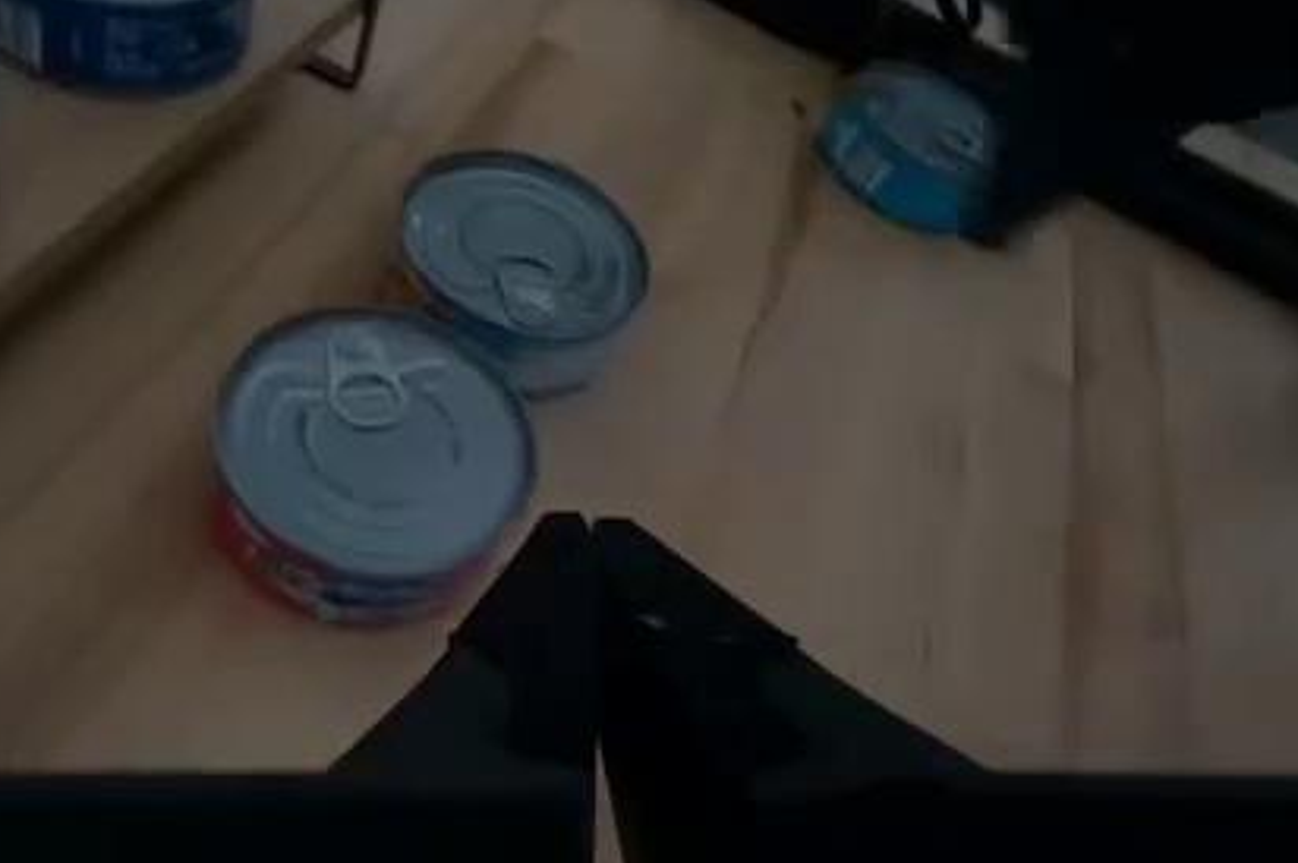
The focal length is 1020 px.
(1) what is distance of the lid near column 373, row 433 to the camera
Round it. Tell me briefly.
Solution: Looking through the camera, the lid near column 373, row 433 is about 27 cm away.
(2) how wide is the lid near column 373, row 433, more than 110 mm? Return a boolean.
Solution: false
